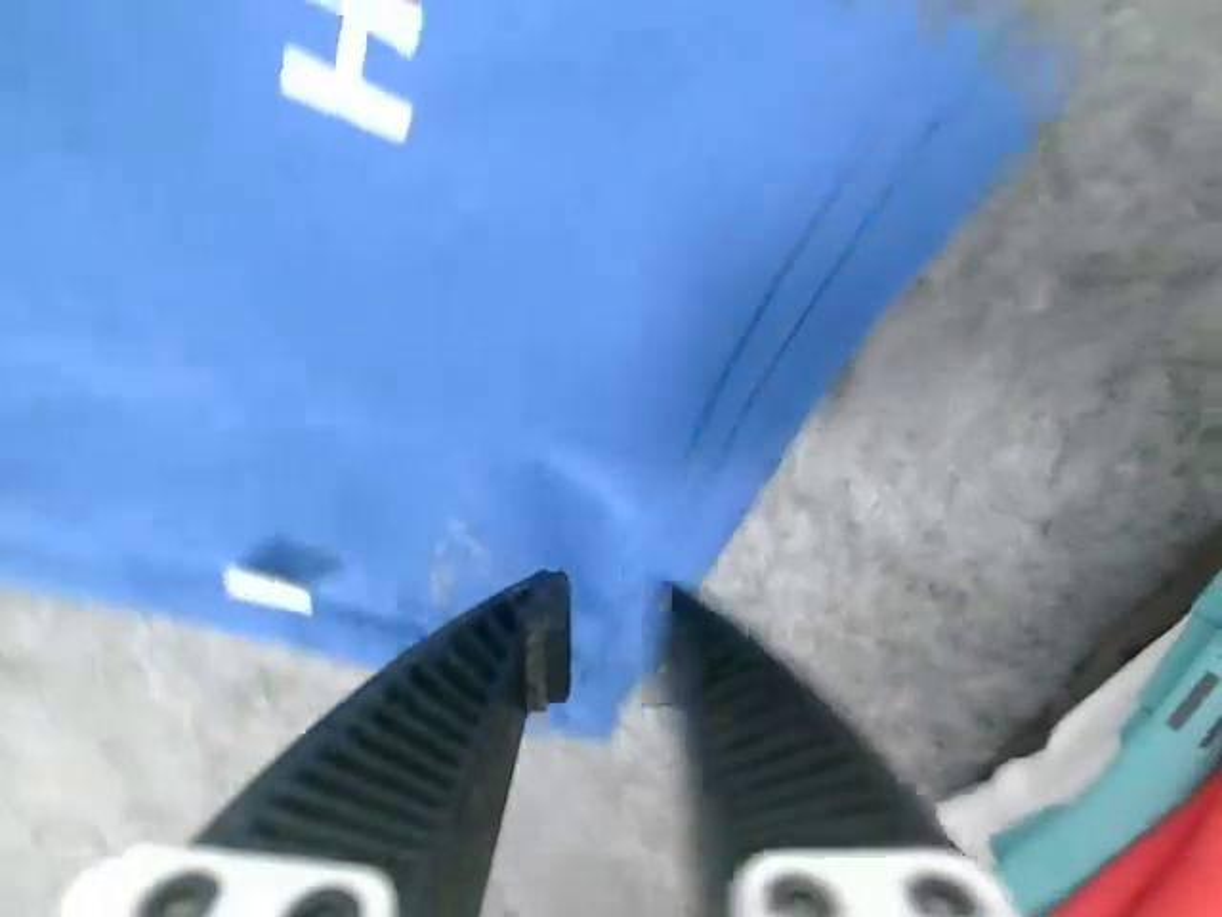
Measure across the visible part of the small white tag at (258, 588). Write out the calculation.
Actual size: about 1.9 cm
Endpoints: (224, 579), (312, 603)
Size in pixels = sqrt((312 - 224)^2 + (603 - 579)^2) = 91 px
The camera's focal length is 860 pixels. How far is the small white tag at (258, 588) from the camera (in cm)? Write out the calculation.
Depth = focal length * actual size / size in pixels = 860 * 1.9 / 91 = 18.0 cm
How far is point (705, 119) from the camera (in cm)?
14.8
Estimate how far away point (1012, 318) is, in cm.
16.2
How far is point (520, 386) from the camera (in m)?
0.16
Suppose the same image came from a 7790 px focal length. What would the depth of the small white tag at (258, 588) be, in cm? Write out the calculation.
Depth = focal length * actual size / size in pixels = 7790 * 1.9 / 91 = 162.6 cm
